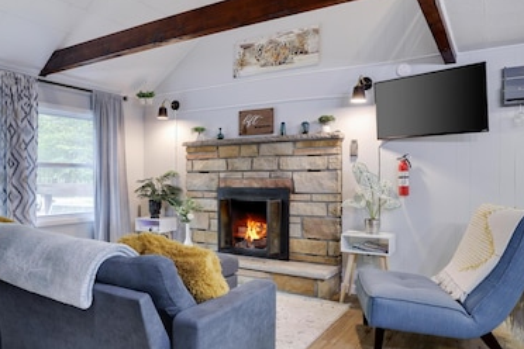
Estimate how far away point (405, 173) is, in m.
3.695
